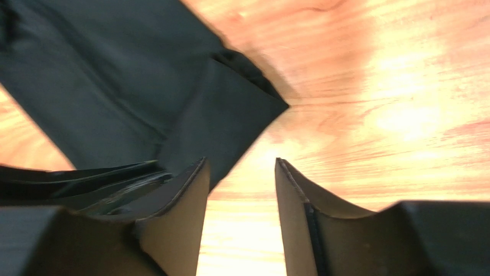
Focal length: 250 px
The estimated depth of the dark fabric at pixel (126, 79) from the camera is 22.3 centimetres.
